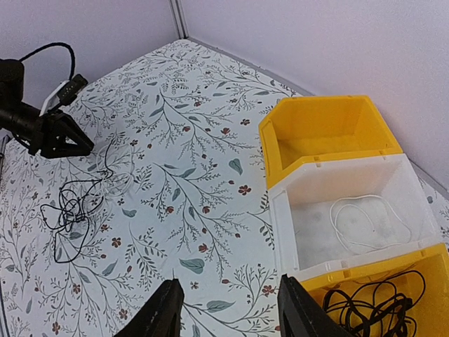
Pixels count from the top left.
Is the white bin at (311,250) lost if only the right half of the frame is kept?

no

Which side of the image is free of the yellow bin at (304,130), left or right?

left

